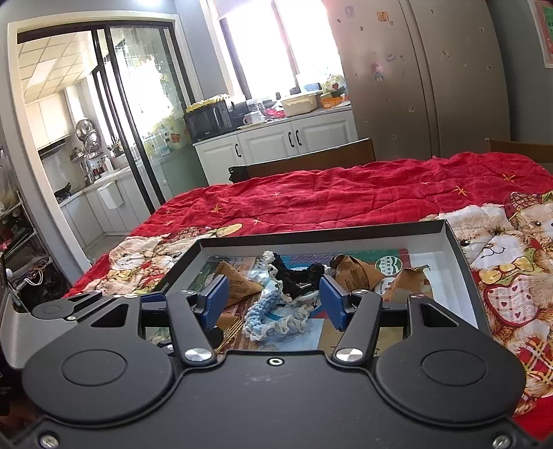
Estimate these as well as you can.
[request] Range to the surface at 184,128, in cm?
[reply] 215.9 cm
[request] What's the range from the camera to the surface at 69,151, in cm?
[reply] 291.7 cm
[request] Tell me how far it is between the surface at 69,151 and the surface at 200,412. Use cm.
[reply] 438.7 cm
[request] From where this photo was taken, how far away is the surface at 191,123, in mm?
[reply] 2041 mm
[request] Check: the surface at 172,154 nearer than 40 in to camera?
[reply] no
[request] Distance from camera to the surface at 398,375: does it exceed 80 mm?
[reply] no
